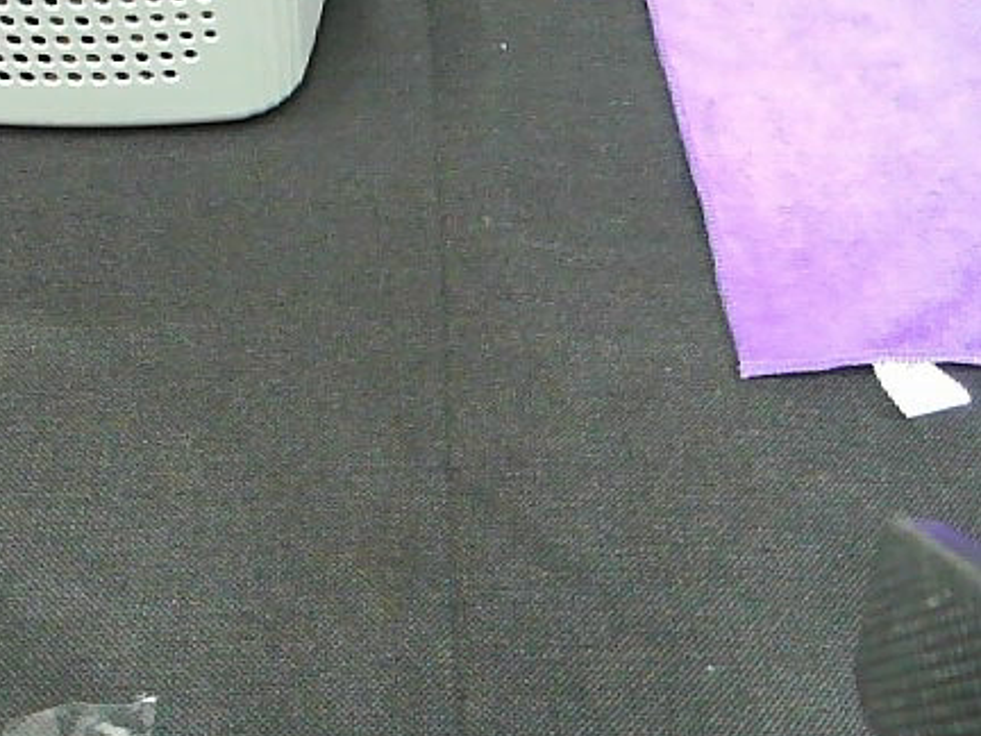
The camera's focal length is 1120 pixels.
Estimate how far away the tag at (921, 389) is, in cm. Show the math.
True size ≈ 2.9 cm
Edges: (884, 389), (966, 389)
Size in pixels = 966 - 884 = 82 px
Distance = focal length · true size / size in pixels = 1120 · 2.9 / 82 = 39.6 cm
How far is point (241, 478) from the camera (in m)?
0.38
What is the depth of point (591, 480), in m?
0.38
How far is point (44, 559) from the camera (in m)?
0.36
